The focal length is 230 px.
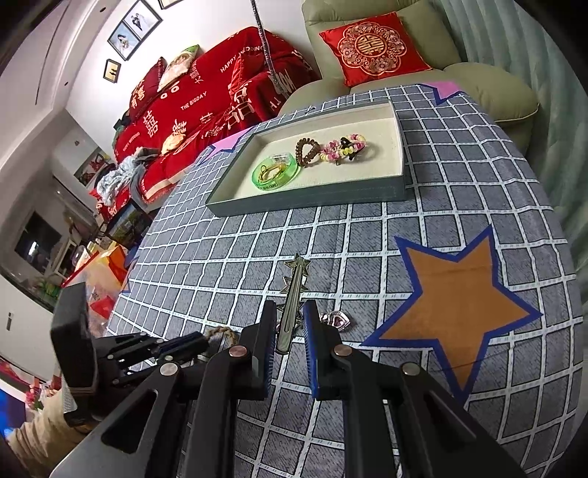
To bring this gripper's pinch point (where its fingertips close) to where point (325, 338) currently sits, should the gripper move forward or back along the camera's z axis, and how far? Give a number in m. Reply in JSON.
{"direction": "back", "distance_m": 0.040}

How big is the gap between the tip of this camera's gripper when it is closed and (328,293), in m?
0.082

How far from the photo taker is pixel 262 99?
2.692 feet

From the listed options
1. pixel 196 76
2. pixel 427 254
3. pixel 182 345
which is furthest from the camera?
pixel 196 76

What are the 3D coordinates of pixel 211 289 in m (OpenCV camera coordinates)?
(-0.098, 0.048, 0.278)

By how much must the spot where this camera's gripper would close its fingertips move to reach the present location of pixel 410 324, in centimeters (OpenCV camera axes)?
(9.5, 2.1, 2.4)

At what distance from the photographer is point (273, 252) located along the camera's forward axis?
0.262m

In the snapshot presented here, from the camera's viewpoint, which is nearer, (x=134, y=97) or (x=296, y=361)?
(x=296, y=361)

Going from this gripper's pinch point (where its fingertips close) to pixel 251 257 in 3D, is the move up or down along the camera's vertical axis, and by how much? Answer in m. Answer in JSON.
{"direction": "up", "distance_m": 0.030}

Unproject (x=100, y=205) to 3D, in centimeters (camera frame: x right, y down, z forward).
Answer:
(-235.3, -58.6, 208.0)

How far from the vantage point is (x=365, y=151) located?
284mm

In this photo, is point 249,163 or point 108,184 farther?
point 108,184

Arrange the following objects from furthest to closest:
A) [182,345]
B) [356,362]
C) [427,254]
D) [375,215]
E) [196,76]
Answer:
1. [196,76]
2. [375,215]
3. [182,345]
4. [427,254]
5. [356,362]

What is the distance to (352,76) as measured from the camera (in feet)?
2.421

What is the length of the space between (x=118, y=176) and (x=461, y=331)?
9.566 feet

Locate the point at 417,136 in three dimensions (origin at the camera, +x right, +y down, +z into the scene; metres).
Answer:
(0.190, -0.168, 0.259)

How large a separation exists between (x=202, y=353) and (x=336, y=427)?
0.165 meters

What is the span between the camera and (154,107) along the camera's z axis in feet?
5.036

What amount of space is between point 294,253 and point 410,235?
4.86 inches

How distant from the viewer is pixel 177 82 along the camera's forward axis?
131.2cm

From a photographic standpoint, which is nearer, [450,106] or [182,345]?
[182,345]

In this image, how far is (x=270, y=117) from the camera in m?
0.874

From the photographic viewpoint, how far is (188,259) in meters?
0.344

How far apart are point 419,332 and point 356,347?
0.171 ft

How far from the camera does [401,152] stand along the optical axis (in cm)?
21.3

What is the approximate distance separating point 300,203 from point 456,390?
0.256 metres

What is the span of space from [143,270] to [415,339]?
1.591ft
